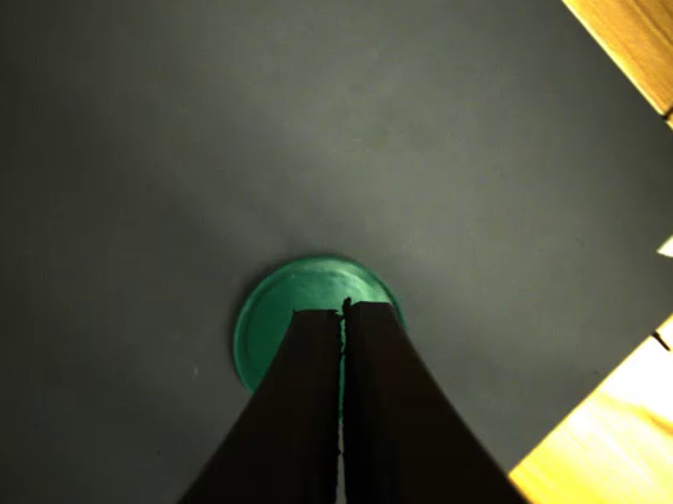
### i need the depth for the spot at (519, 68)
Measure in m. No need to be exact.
0.36 m from the camera.

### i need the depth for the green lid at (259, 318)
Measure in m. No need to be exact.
0.36 m from the camera.

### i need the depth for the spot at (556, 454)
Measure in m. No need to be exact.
0.40 m from the camera.

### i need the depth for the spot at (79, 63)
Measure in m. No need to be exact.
0.33 m from the camera.

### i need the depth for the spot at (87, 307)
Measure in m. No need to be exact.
0.35 m from the camera.

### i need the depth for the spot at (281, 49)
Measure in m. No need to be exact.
0.34 m from the camera.

